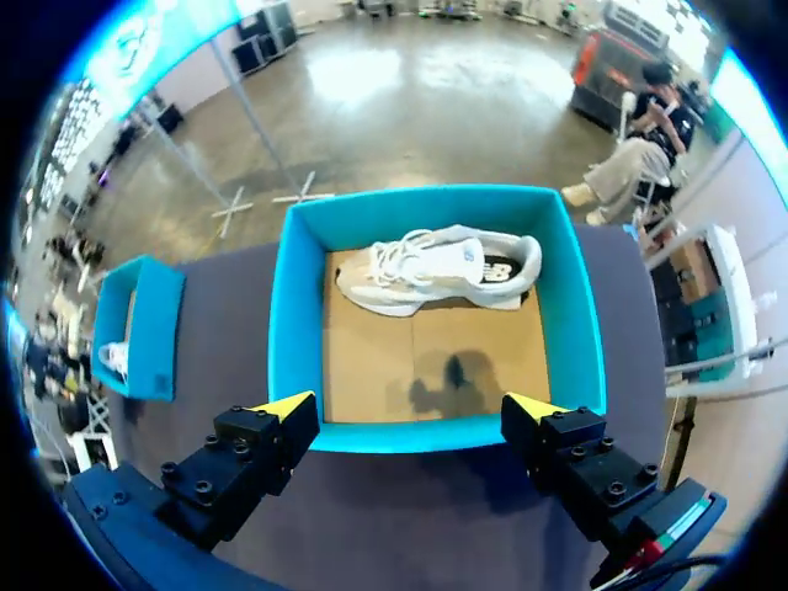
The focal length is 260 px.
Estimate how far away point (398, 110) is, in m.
1.746
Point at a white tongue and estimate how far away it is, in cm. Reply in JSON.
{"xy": [458, 259], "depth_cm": 31.7}
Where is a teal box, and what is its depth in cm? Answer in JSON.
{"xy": [346, 222], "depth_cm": 35.6}
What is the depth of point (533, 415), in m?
0.086
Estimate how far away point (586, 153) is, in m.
1.541
